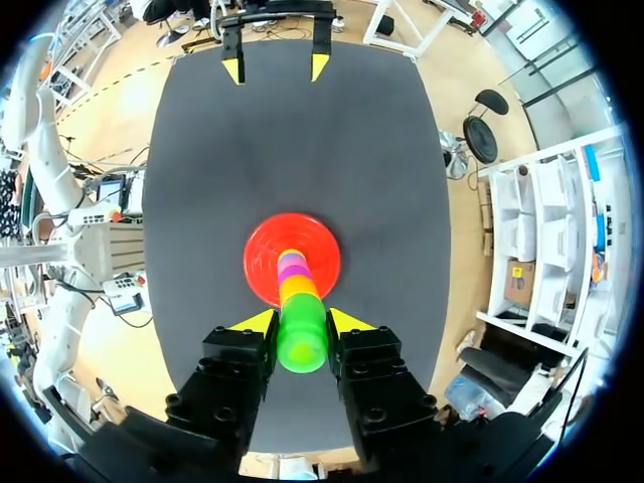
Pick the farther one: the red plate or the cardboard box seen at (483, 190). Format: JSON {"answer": "cardboard box"}
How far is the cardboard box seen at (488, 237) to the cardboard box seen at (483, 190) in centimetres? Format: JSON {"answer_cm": 35.2}
